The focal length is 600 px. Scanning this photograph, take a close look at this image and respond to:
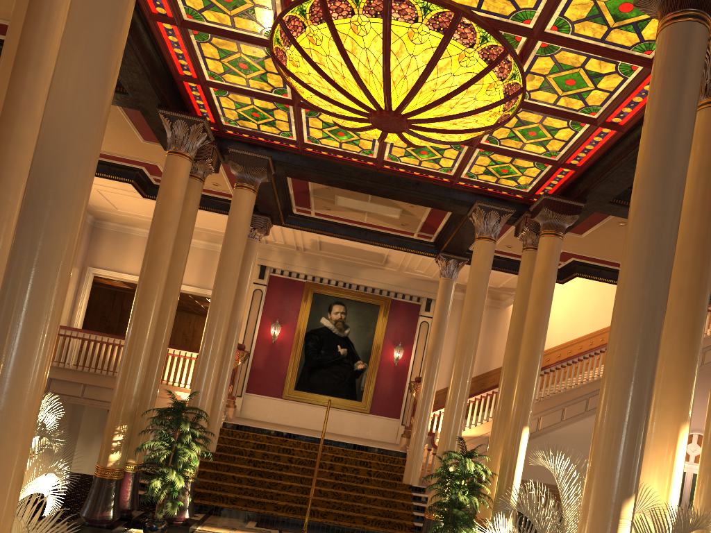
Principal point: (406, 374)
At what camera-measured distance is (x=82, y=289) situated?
1688 centimetres

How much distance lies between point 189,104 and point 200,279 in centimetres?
922

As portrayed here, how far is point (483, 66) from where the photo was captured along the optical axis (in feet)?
20.3

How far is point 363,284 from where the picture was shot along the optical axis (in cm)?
1735

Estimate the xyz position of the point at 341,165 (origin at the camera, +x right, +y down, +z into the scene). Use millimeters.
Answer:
(-1039, -3387, 9801)

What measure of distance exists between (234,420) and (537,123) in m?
9.29

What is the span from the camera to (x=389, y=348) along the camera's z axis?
58.1 ft

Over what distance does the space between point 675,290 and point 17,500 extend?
5.10 m

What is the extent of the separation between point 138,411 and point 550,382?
932 cm

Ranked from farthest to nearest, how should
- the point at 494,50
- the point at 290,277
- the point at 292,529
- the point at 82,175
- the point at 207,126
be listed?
the point at 290,277, the point at 292,529, the point at 207,126, the point at 494,50, the point at 82,175

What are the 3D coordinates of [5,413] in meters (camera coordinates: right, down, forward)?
(-2.35, 0.24, 3.58)

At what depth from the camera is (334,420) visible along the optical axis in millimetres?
17385

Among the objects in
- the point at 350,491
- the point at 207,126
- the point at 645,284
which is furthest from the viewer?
the point at 350,491

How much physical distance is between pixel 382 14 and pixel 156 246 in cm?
446

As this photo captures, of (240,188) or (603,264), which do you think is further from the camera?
(603,264)

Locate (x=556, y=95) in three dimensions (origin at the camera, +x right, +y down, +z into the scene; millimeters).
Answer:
(1717, -3200, 6930)

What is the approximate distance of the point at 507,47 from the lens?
19.9ft

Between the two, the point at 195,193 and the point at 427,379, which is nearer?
the point at 195,193

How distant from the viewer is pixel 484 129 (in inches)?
289

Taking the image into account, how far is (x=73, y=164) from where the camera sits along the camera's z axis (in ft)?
12.2

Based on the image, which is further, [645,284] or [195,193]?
[195,193]

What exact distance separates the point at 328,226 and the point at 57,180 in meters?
9.68

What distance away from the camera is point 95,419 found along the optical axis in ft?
63.2
